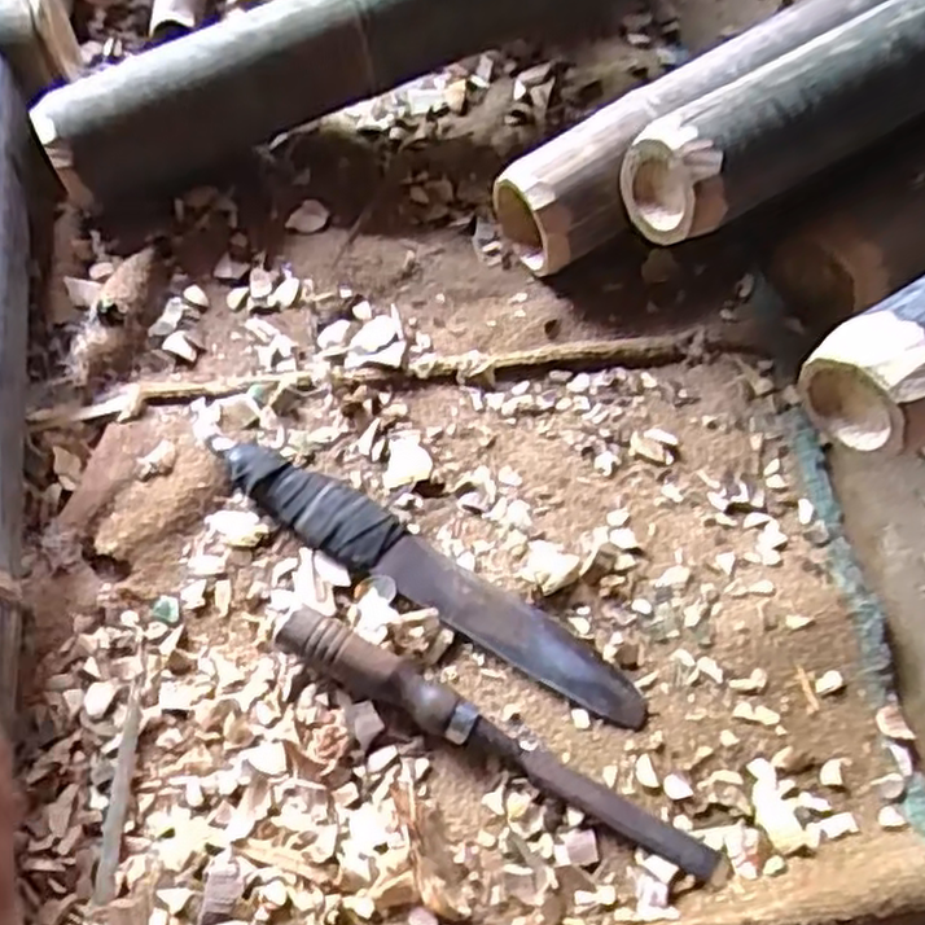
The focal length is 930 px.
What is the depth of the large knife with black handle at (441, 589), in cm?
49.4
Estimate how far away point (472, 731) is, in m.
0.45
